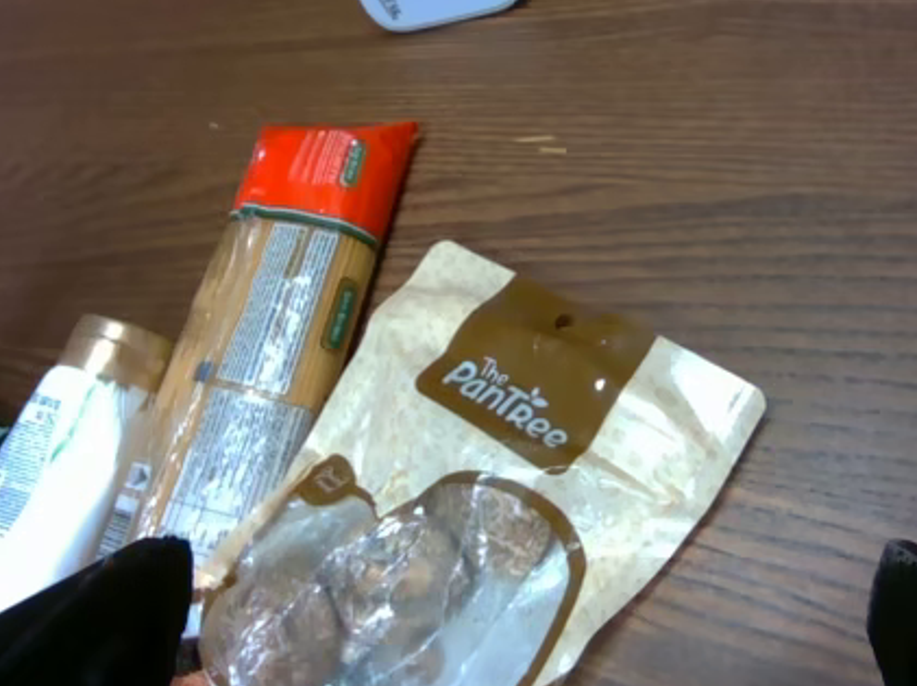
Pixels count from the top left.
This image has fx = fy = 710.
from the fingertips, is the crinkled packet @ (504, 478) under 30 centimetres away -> yep
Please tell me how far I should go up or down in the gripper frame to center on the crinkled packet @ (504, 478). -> 8.0 centimetres down
